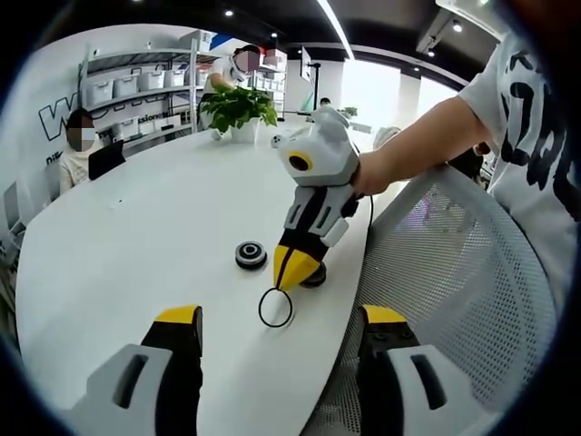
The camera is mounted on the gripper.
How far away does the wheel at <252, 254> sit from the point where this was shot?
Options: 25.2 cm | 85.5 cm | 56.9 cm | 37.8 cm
25.2 cm
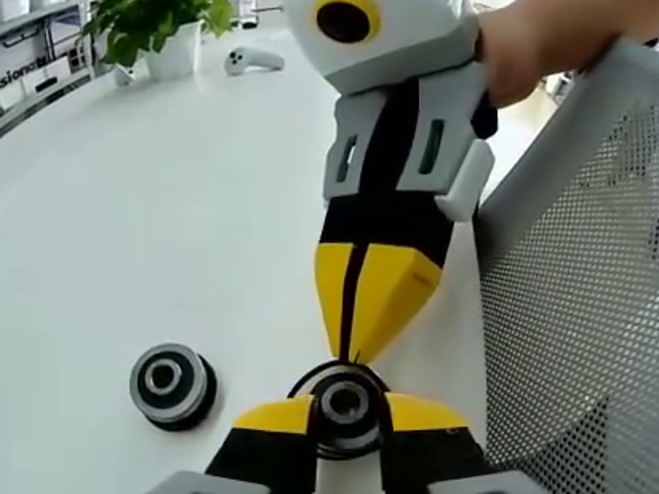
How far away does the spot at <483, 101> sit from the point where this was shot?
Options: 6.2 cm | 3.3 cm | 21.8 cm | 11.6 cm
11.6 cm
